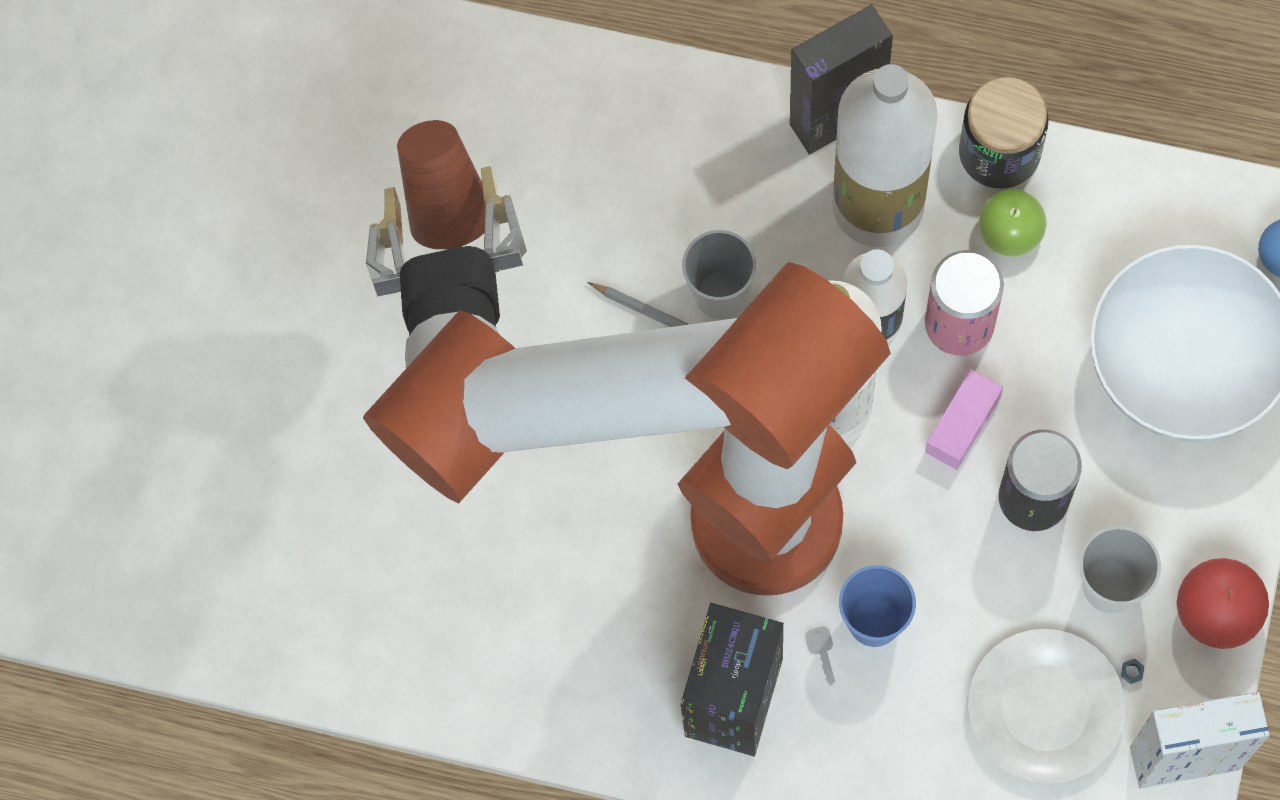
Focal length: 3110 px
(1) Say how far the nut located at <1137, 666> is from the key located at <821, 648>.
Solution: Around 0.29 metres.
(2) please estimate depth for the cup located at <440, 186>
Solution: It's 2.71 metres away.
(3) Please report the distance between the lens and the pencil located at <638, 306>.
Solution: Depth: 2.95 metres.
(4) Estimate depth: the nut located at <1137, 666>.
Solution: Maybe 2.84 metres.
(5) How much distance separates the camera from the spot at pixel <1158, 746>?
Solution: Estimated at 2.66 metres.
